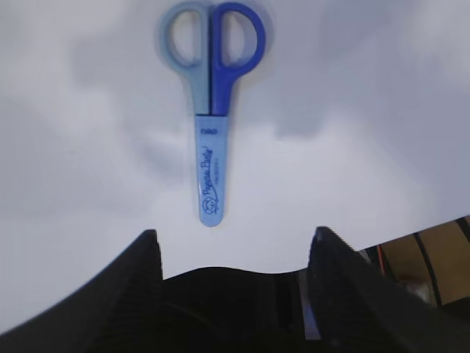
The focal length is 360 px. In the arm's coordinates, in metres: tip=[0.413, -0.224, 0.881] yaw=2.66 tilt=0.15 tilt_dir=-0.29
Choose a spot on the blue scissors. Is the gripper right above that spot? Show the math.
Blue scissors: at (214, 110)
Going straight down, the gripper lands at: (253, 139)
Offset right in the picture ≈ -0.020 m
Offset up in the picture ≈ 0.018 m
Picture right, in the arm's axes = (cos(yaw), sin(yaw)) = (cos(2.66), sin(2.66)) = (-0.886, 0.463)
Picture up, in the arm's axes = (-sin(yaw), cos(yaw)) = (-0.463, -0.886)
Move = offset right × picture right + offset up × picture up = -0.020 × (-0.886, 0.463) + 0.018 × (-0.463, -0.886) = (0.009, -0.025) m
New position = tip + move = (0.413, -0.224) + (0.009, -0.025) = (0.422, -0.249) m
Length of the move = √(0.009² + (-0.025)²) = 0.027 m
Lined up (within 0.02 m)? 0.027 ≥ 0.02, so no
